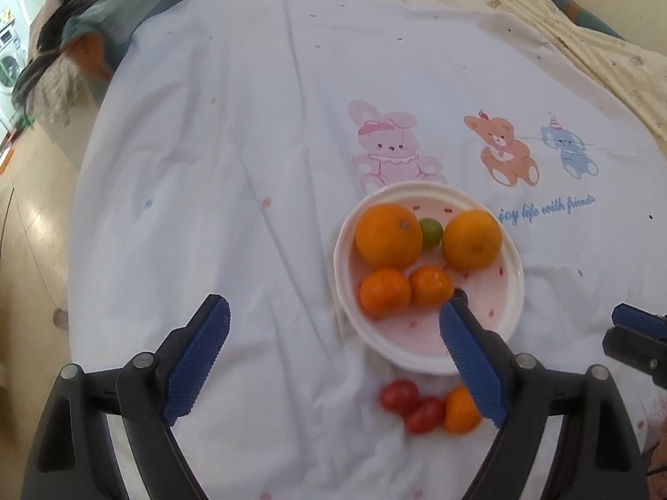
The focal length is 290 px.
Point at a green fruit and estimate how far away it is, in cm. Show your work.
Pixel: (431, 227)
Edges: (430, 218), (434, 247)
Apparent size = sqrt((434 - 430)**2 + (247 - 218)**2) = 29 px
True size ~ 2.9 cm
Distance = focal length * true size / apparent size = 290 * 2.9 / 29 = 29.0 cm
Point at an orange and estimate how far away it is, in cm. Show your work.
Pixel: (389, 234)
Edges: (355, 234), (421, 238)
Apparent size = sqrt((421 - 355)**2 + (238 - 234)**2) = 66 px
True size ~ 5.9 cm
Distance = focal length * true size / apparent size = 290 * 5.9 / 66 = 25.9 cm
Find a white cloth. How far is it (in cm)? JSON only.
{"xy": [219, 178], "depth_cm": 29.6}
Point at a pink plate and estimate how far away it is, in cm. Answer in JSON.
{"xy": [407, 337], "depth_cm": 24.3}
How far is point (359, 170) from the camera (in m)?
0.330
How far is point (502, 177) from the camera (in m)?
0.334
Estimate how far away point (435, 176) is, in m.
0.333
